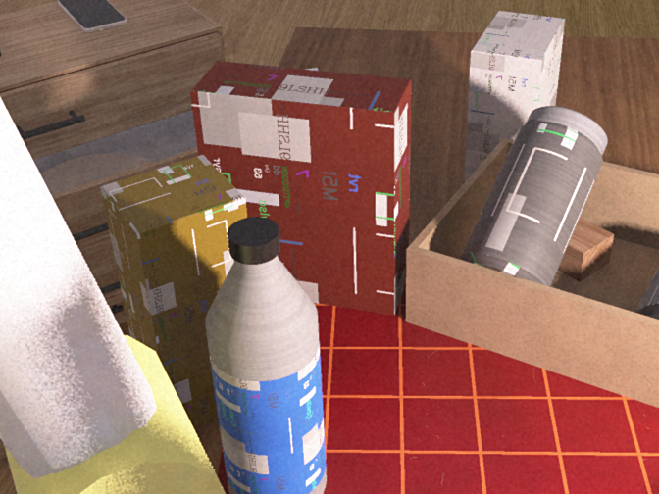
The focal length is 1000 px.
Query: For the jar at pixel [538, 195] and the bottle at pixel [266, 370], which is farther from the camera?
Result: the jar
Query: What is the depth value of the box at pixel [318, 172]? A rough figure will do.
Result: 78 cm
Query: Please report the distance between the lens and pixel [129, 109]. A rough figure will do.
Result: 163 cm
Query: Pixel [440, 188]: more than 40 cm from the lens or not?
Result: yes
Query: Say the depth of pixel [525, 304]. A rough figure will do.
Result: 76 cm
